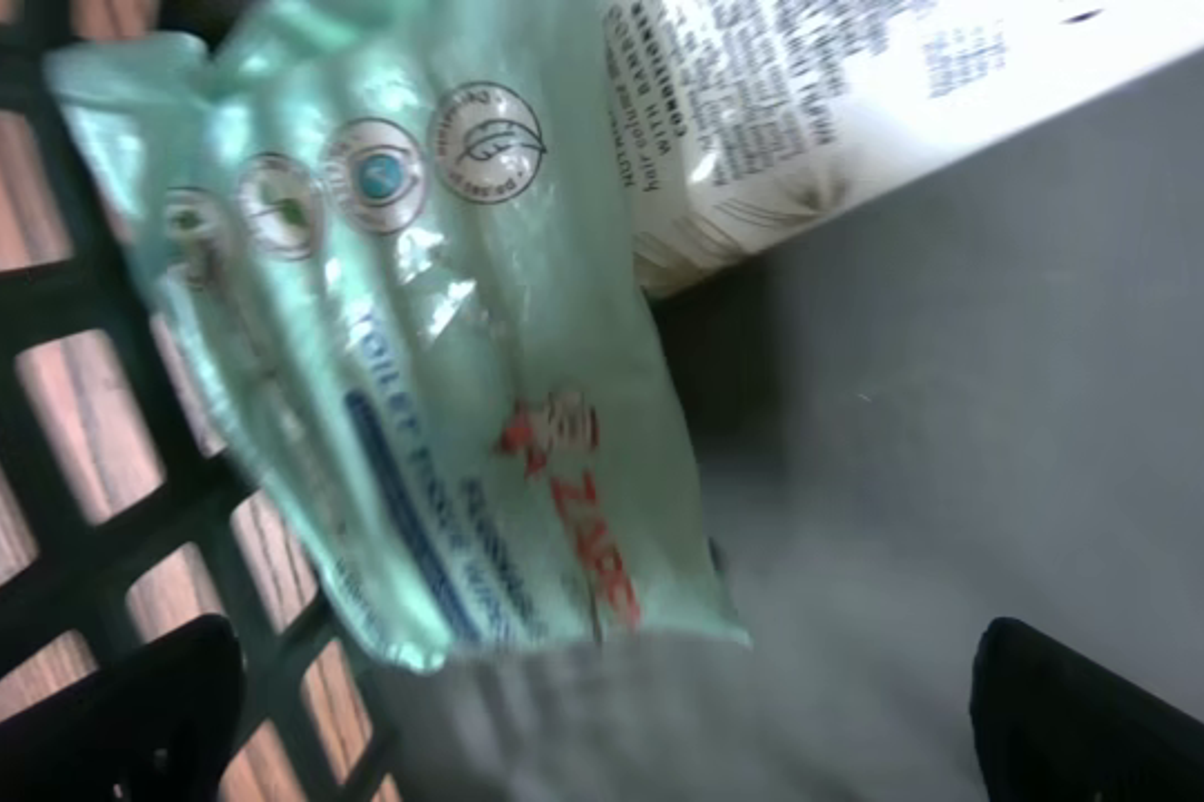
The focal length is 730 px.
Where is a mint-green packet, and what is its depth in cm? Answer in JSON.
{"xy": [355, 174], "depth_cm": 9.4}
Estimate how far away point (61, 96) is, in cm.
9.8
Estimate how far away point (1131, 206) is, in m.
0.13
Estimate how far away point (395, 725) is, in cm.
16.1
